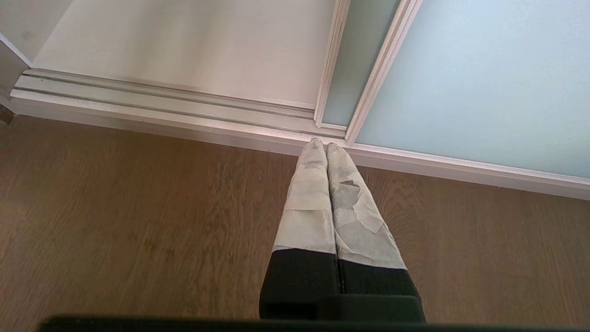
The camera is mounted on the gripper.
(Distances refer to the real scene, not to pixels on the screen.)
The segment joining point (251, 165) and point (111, 75) has a length of 42.0 cm.
The distance separating point (165, 46) and point (71, 73) is roughly 23.7 cm.
When point (515, 128) and point (165, 46) are compared by distance to the camera, the closer is point (515, 128).
In camera coordinates, point (111, 75) has a depth of 74.2 cm.
The front-to-back separation from point (468, 37) back to point (71, 73) is 34.7 cm.
A string stretched from point (468, 37) to point (515, 128) would measure 29.3 cm.
Checking point (342, 109) against point (251, 165), the farther from the camera turns out to be point (251, 165).
